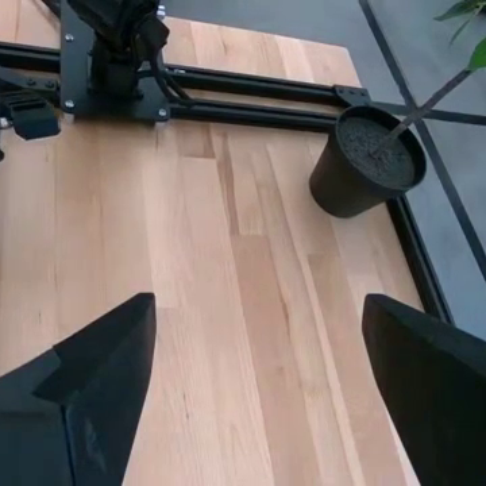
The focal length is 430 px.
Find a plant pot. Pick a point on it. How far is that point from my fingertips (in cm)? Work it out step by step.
Where the fingertips would meet: pixel (262, 315), depth ≈ 10.9 cm
Plant pot: pixel (353, 188), depth ≈ 50.4 cm
Ahead = object depth − fingertip depth = 50.4 − 10.9 = 39.5 cm
Right of the fingertips ≈ 14.4 cm
Down from the fingertips ≈ -8.1 cm
Straight-line distance = √(ahead² + right² + down²) = √(39.5² + 14.4² + (-8.1)²) = 42.8 cm
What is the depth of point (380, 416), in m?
0.461
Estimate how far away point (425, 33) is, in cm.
272.9
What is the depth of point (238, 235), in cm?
51.1
